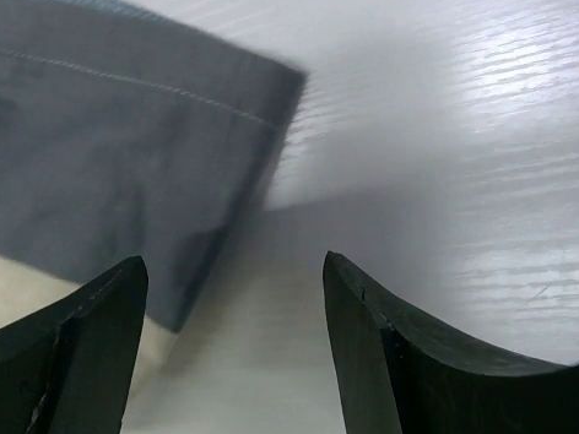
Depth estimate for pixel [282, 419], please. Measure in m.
0.181 m.

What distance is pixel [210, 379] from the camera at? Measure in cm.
18.3 cm.

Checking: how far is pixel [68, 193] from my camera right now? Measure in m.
0.166 m.

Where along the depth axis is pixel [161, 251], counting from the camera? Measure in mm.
167 mm.

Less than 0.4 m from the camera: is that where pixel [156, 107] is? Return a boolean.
True

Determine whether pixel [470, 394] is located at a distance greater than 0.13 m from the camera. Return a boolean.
False

